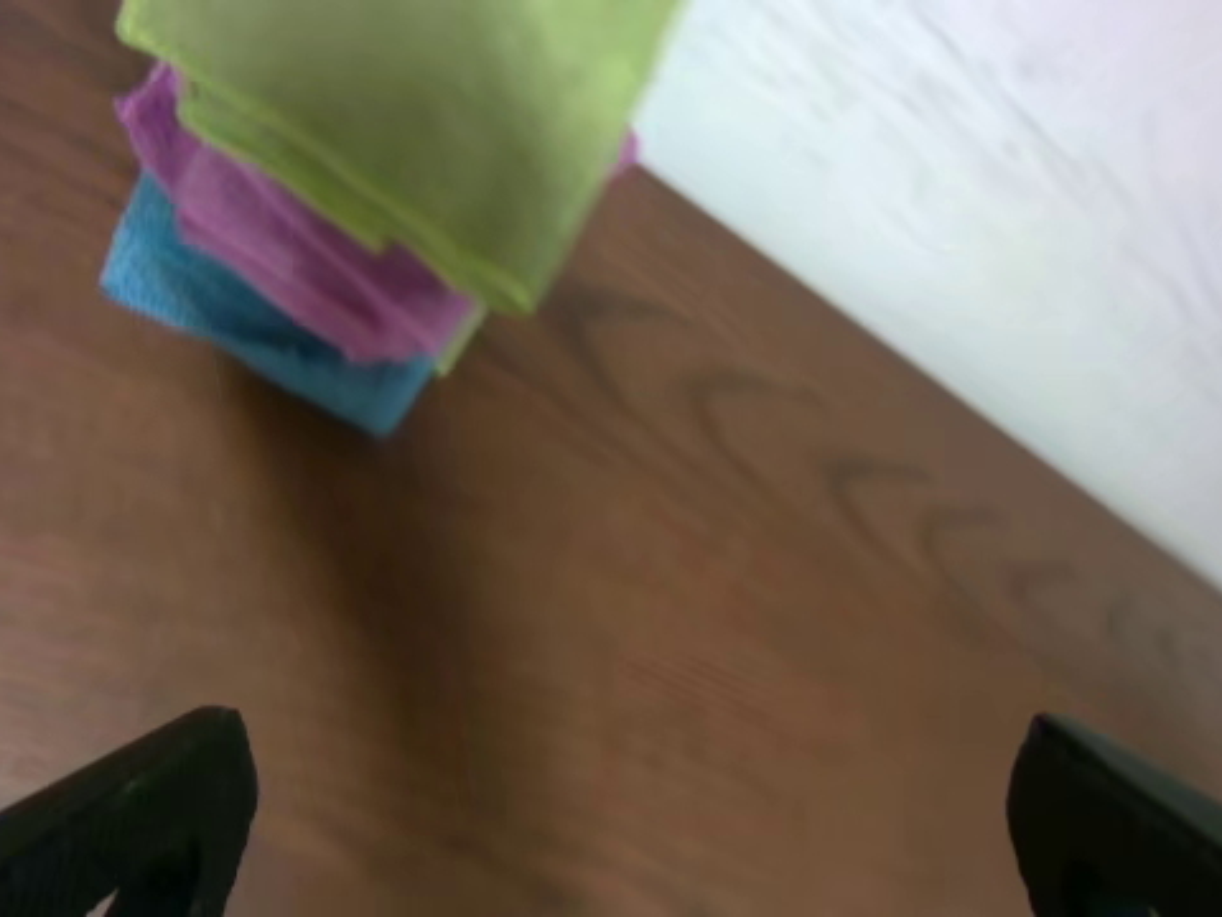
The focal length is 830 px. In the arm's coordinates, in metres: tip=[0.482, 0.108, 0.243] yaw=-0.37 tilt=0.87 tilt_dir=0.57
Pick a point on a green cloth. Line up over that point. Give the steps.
Green cloth: at (428, 113)
Spot straight below the gripper: (217, 668)
Gap right in the image ≈ 0.011 m
Gap up in the image ≈ 0.147 m
Image right, in the arm's axes = (cos(yaw), sin(yaw)) = (cos(-0.37), sin(-0.37)) = (0.932, -0.362)
Image up, in the arm's axes = (-sin(yaw), cos(yaw)) = (0.362, 0.932)
Move = gap right · image right + gap up · image up = 0.011 · (0.932, -0.362) + 0.147 · (0.362, 0.932) = (0.063, 0.133) m
Goal = tip + move = (0.482, 0.108) + (0.063, 0.133) = (0.545, 0.241) m
Length of the move = √(0.063² + 0.133²) = 0.147 m
Already lined up (within 0.02 m)? 0.147 ≥ 0.02, so no
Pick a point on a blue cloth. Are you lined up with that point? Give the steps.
Blue cloth: at (164, 281)
Spot straight below the gripper: (217, 668)
Gap right in the image ≈ -0.035 m
Gap up in the image ≈ 0.131 m
Image right, in the arm's axes = (cos(yaw), sin(yaw)) = (cos(-0.37), sin(-0.37)) = (0.932, -0.362)
Image up, in the arm's axes = (-sin(yaw), cos(yaw)) = (0.362, 0.932)
Move = gap right · image right + gap up · image up = -0.035 · (0.932, -0.362) + 0.131 · (0.362, 0.932) = (0.015, 0.135) m
Goal = tip + move = (0.482, 0.108) + (0.015, 0.135) = (0.497, 0.243) m
Length of the move = √(0.015² + 0.135²) = 0.136 m
Lined up (within 0.02 m)? 0.136 ≥ 0.02, so no
